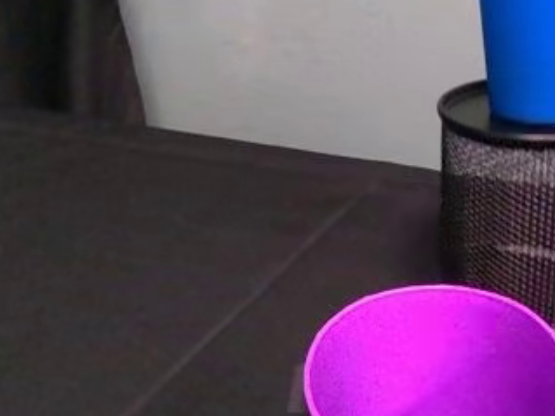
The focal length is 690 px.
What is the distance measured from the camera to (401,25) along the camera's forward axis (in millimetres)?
728

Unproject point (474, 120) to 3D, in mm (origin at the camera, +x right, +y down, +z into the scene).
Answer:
(82, -36, 278)

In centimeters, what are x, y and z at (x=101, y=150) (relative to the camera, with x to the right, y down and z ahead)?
(-13.6, -4.6, 56.5)

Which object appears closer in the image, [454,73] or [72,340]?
[72,340]

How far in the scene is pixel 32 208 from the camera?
0.48m

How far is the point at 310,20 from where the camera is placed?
0.79 meters

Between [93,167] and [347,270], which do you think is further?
[93,167]

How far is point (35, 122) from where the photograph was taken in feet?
2.09

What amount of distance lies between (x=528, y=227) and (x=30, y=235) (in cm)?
30.0

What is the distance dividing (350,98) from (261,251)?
45.2 cm

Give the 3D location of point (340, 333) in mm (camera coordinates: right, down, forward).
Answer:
(14, 27, 151)

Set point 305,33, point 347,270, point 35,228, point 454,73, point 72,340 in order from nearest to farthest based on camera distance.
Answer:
point 72,340 < point 347,270 < point 35,228 < point 454,73 < point 305,33

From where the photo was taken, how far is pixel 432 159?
0.78 m

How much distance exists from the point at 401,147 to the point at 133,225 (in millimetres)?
433

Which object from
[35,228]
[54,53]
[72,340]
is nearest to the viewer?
[72,340]

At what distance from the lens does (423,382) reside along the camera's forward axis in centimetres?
16.0

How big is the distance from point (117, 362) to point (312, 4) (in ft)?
1.86

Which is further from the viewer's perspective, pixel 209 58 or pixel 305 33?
pixel 209 58

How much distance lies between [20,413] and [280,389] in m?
0.10

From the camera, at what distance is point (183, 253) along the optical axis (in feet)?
1.31

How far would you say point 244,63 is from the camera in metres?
0.88

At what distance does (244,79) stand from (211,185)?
43.4cm

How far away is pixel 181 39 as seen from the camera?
36.33 inches
